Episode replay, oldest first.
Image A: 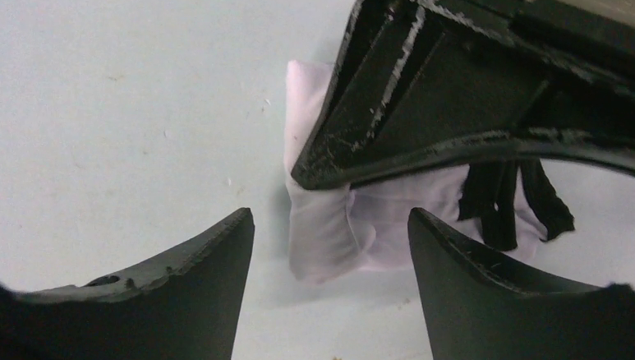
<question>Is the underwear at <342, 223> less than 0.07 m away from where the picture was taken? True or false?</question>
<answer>False</answer>
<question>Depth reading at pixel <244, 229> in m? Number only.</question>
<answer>0.135</answer>
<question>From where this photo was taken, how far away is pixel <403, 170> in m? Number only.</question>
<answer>0.119</answer>
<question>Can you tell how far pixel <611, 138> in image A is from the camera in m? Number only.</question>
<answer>0.075</answer>
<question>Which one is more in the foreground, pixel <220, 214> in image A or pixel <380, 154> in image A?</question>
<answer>pixel <380, 154> in image A</answer>
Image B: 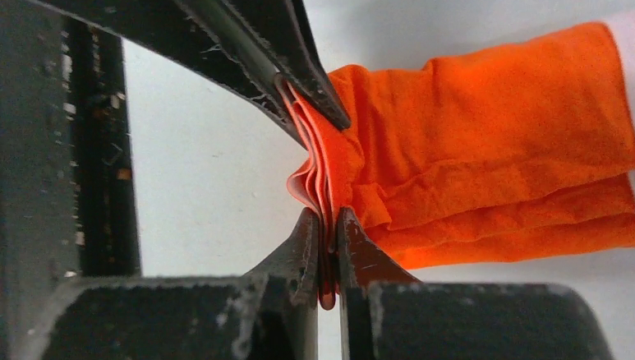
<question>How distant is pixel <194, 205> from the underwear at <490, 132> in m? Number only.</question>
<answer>0.160</answer>
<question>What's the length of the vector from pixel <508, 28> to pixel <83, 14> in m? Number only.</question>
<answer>0.193</answer>
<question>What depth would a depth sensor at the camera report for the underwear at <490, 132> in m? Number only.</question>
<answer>0.162</answer>
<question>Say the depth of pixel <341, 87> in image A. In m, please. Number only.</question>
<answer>0.129</answer>
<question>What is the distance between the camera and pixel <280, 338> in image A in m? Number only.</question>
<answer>0.172</answer>
